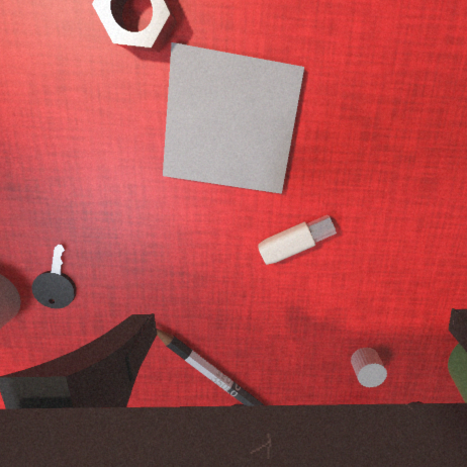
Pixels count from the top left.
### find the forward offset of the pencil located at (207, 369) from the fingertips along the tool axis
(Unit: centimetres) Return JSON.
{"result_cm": 10.0}

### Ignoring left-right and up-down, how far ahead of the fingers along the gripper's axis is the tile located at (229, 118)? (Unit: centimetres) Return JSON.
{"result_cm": 10.0}

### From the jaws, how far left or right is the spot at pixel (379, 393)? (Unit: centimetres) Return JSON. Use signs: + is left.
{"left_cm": -7.7}

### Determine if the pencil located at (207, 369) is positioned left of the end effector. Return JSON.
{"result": true}

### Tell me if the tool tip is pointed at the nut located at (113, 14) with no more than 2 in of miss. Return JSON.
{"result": false}

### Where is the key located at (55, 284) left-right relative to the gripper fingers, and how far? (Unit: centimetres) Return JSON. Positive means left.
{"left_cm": 15.3}

